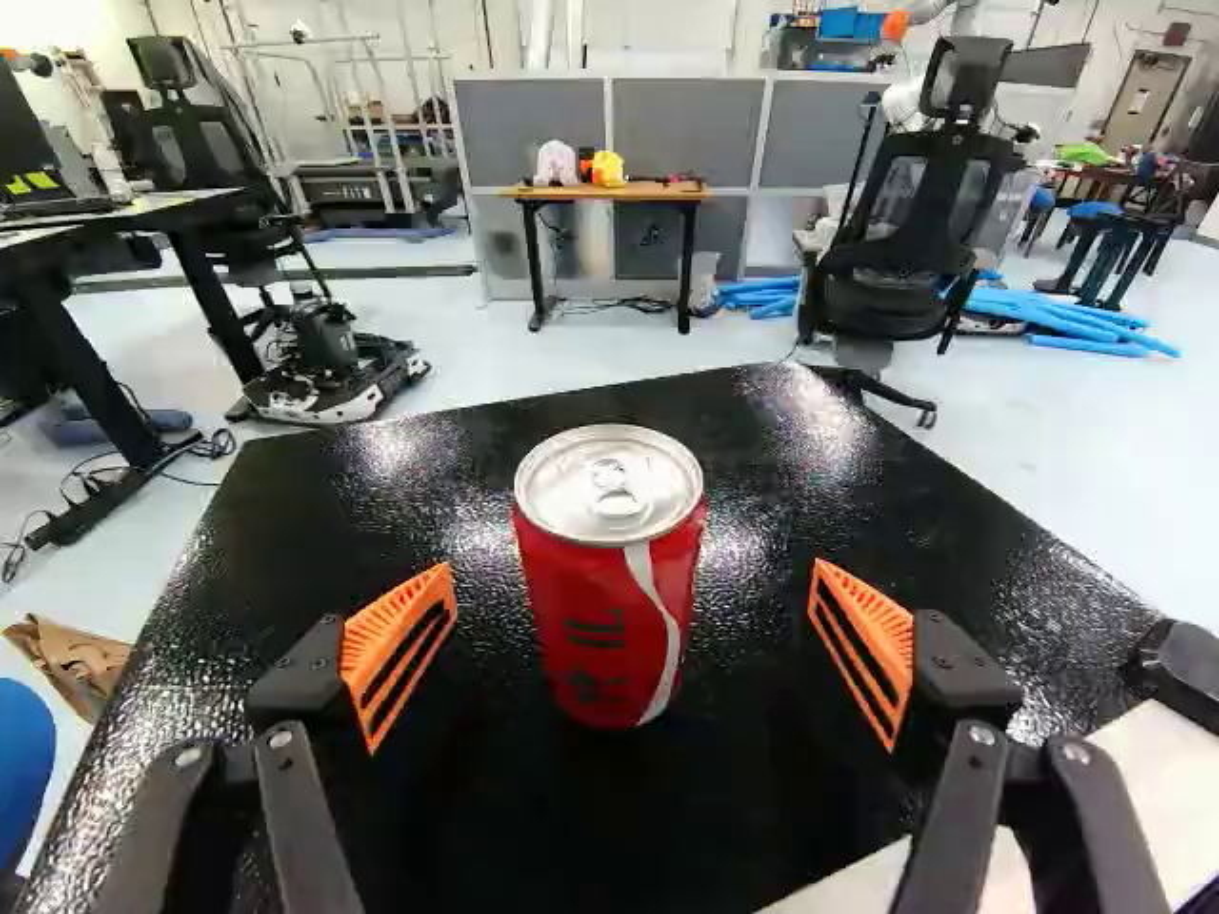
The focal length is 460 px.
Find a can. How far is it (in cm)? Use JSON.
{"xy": [604, 591], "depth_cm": 12.1}
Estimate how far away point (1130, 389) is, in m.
2.115
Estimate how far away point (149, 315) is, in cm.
288.3
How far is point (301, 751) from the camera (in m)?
0.101
